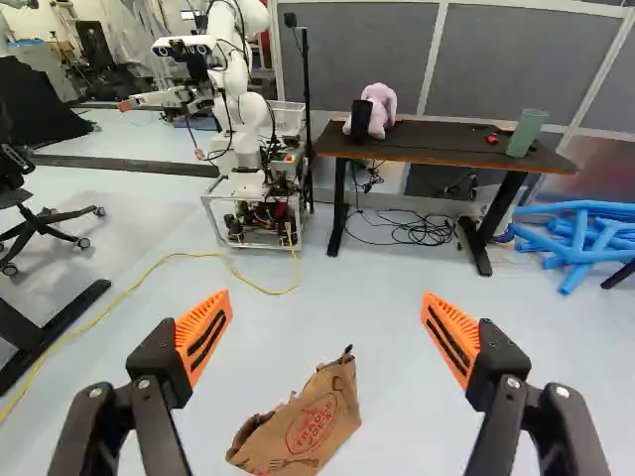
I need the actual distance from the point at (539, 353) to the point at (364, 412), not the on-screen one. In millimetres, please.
799 mm.

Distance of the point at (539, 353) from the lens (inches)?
39.3 in.

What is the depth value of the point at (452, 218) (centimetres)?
173.9 cm.

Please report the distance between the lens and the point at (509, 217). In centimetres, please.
140.9 cm.

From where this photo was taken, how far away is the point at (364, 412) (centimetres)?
84.6 cm.

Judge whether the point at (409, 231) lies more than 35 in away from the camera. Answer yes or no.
Yes.

